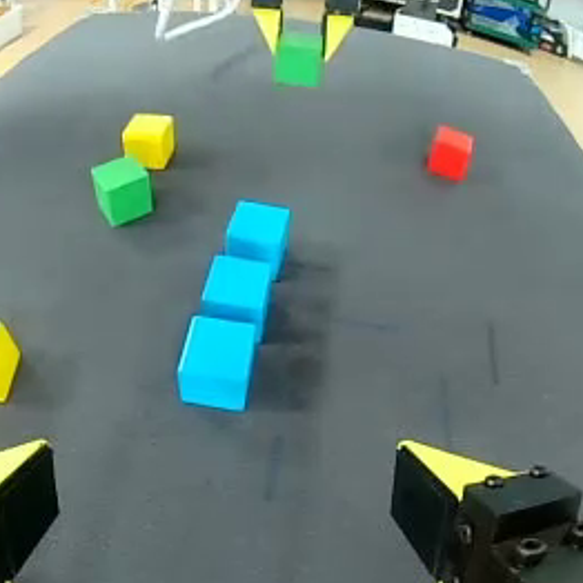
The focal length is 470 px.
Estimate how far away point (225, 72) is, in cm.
46.2
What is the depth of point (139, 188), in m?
0.29
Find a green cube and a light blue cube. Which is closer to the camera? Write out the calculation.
Green cube: at (121, 179), depth ≈ 28.2 cm
Light blue cube: at (214, 368), depth ≈ 19.6 cm
Compare the depths: 19.6 < 28.2
Closer to the camera: light blue cube
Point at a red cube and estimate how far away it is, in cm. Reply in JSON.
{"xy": [452, 150], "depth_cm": 33.0}
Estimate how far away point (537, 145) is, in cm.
40.1
